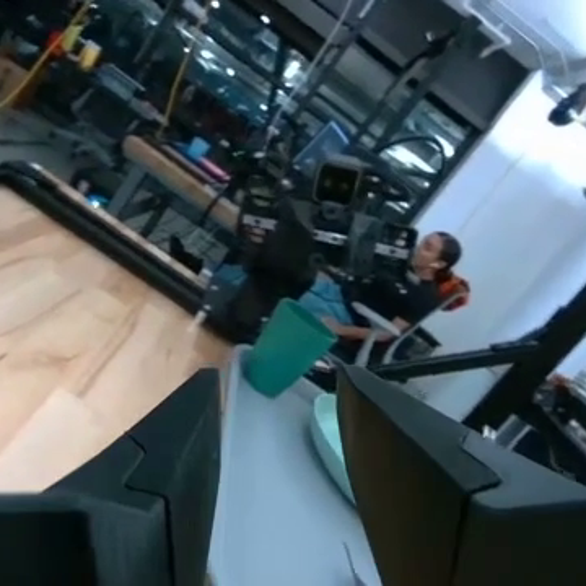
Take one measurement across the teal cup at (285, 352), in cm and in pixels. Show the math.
True size ≈ 6.7 cm
Opposite edges: (262, 332), (306, 371)
Size in the image = √((306 - 262)² + (371 - 332)²) = 59 px
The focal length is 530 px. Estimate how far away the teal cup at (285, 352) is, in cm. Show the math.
Depth = focal length × true size / size in the image = 530 × 6.7 / 59 = 60.2 cm
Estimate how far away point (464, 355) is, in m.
0.72
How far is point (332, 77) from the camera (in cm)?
463.0
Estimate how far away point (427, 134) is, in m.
4.92
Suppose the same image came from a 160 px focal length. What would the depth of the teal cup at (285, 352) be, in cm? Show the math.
Depth = focal length × true size / size in the image = 160 × 6.7 / 59 = 18.2 cm
